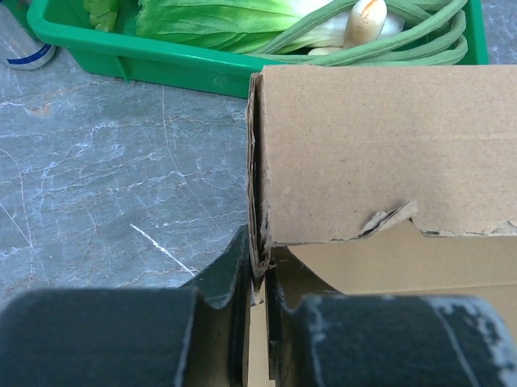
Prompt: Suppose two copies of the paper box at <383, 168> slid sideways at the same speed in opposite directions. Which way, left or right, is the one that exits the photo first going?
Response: right

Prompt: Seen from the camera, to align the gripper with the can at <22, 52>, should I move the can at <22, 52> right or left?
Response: right

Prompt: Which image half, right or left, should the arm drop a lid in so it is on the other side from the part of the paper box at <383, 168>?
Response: left

